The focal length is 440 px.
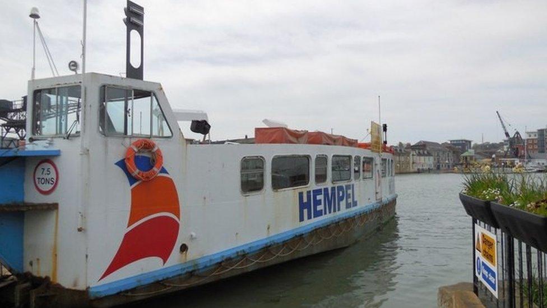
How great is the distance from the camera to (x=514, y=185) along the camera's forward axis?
15.6ft

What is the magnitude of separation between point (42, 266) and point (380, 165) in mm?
11758

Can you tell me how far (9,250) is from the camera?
21.5 feet

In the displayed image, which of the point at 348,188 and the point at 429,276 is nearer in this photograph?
the point at 429,276

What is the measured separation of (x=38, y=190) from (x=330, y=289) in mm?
5820

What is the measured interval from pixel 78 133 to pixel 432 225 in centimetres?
1653

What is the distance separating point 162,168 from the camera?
7.00 metres

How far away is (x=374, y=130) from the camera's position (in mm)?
14828

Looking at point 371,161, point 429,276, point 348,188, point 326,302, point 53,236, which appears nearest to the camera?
point 53,236

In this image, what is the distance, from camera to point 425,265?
1155 centimetres

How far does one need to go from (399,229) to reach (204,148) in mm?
12148

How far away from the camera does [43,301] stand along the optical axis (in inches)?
246

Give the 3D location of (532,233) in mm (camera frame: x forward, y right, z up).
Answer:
(3203, 1875, -571)

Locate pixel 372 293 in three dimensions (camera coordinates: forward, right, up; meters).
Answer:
(9.03, 2.02, -2.83)

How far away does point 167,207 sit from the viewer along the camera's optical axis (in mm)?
7031

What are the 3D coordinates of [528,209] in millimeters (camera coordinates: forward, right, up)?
(3570, 2058, -447)

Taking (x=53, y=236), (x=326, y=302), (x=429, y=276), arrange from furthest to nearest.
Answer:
1. (x=429, y=276)
2. (x=326, y=302)
3. (x=53, y=236)

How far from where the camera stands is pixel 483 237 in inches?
184

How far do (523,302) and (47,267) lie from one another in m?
6.17

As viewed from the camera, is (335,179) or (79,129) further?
(335,179)

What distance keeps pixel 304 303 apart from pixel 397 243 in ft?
23.5

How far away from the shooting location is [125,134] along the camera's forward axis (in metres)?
6.70

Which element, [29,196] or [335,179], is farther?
[335,179]
